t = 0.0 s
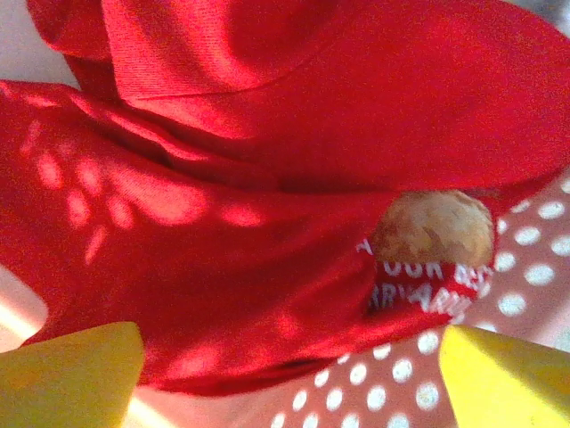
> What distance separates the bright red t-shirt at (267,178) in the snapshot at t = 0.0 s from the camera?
Maybe 11.0 cm.
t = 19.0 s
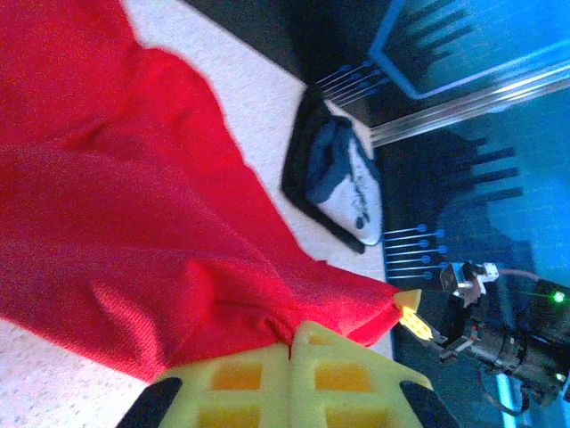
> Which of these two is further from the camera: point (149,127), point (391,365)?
Point (149,127), it's more distant.
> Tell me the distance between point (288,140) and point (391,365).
They're about 57.4 cm apart.
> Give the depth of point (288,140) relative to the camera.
About 61.8 cm from the camera.
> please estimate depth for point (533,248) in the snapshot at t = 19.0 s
Roughly 66.2 cm.
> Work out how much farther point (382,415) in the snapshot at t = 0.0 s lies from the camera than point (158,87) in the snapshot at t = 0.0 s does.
About 2.6 cm.
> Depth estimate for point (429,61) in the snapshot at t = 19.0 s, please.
Around 64.3 cm.
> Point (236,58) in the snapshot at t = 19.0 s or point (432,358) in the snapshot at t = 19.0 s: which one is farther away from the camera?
Point (432,358) in the snapshot at t = 19.0 s is the farther one.
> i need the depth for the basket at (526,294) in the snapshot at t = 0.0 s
Maybe 12.1 cm.
